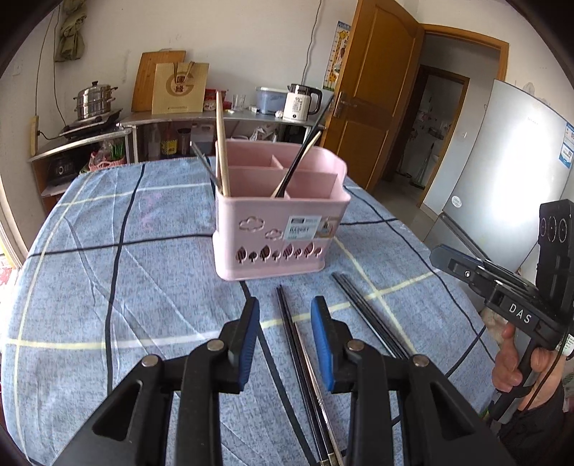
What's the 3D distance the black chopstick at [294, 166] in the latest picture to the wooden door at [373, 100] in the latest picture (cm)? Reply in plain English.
Close to 151.0 centimetres.
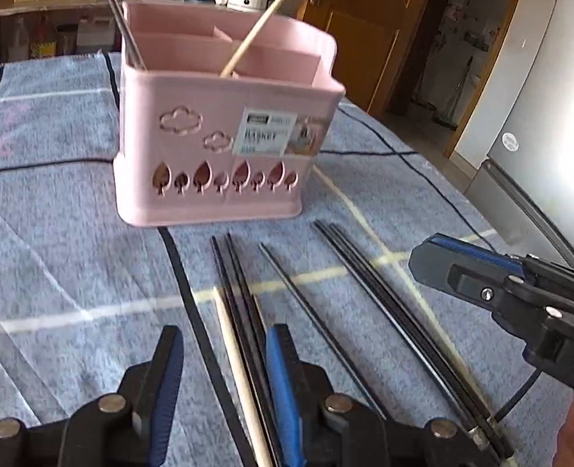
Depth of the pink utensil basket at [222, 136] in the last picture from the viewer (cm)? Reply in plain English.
The pink utensil basket at [222, 136] in the last picture sits about 21.5 centimetres away.
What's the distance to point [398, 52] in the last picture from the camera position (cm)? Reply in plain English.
It's about 169.2 centimetres away.
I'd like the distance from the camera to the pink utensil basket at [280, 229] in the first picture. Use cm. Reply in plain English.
That's 23.3 centimetres.
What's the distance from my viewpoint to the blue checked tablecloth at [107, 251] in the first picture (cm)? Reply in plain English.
I'd estimate 23.7 centimetres.
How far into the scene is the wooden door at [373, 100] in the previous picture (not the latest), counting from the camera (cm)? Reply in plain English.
122.0 centimetres, roughly.
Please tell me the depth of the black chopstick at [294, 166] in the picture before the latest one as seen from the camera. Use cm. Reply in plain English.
I'd say 22.6 centimetres.
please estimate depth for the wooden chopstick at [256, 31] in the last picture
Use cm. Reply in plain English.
About 21.5 centimetres.
